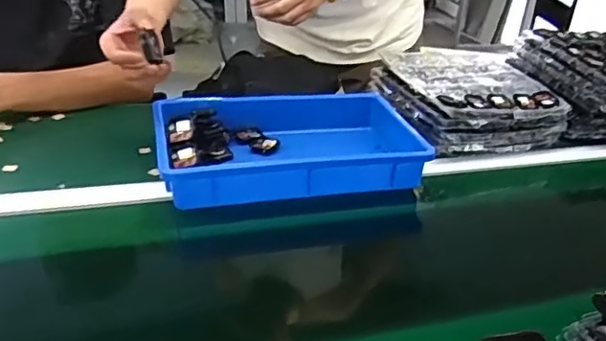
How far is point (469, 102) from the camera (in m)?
0.981
